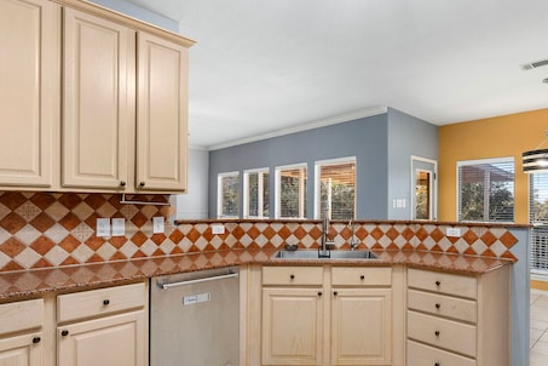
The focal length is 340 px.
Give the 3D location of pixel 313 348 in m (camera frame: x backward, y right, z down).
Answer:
(-2.46, 0.31, 1.25)

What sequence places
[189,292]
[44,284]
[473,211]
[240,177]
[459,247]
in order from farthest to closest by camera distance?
[240,177] → [473,211] → [459,247] → [189,292] → [44,284]

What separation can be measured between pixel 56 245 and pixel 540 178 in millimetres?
6088

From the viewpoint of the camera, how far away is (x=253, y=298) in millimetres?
2509

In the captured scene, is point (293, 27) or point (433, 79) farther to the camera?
point (433, 79)

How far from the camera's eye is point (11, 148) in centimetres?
197

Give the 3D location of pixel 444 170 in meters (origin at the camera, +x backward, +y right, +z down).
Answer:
(-5.86, 3.17, -0.23)

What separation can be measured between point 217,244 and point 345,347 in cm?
137

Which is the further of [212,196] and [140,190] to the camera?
[212,196]

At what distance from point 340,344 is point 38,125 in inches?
93.9

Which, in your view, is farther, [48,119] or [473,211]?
[473,211]

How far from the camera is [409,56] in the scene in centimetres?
331

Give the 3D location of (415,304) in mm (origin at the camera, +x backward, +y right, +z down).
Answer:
(-2332, 1056, 905)

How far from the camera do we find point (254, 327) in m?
2.50

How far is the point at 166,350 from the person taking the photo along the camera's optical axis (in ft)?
7.01

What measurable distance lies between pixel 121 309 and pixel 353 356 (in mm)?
1639

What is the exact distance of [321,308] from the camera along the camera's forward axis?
246 centimetres

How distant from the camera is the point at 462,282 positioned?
2083mm

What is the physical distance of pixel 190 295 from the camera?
2.24 m

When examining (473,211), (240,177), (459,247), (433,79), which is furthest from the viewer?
(240,177)

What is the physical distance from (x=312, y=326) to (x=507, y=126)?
15.9 feet

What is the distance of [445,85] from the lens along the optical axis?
4029 millimetres

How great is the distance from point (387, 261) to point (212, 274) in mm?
1282
